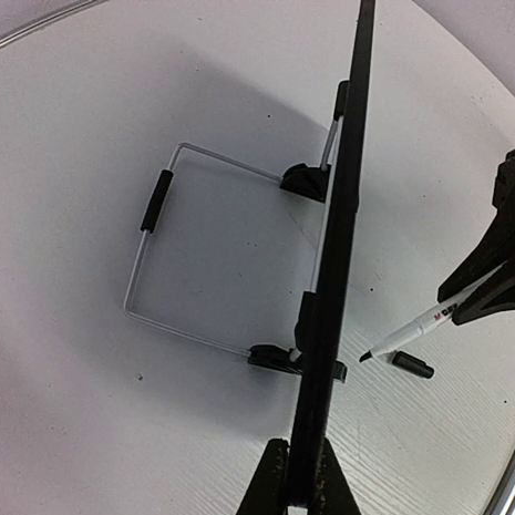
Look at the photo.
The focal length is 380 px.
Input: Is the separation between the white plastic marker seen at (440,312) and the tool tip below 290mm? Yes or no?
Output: Yes.
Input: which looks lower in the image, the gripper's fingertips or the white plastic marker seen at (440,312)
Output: The gripper's fingertips.
